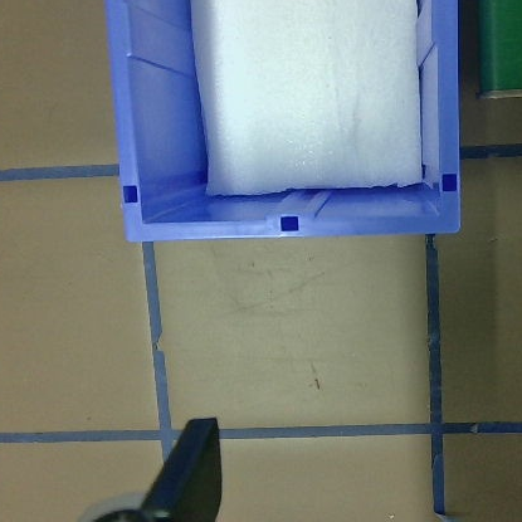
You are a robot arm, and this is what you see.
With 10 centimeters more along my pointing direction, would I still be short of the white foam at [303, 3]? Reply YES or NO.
YES

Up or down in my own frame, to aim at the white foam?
up

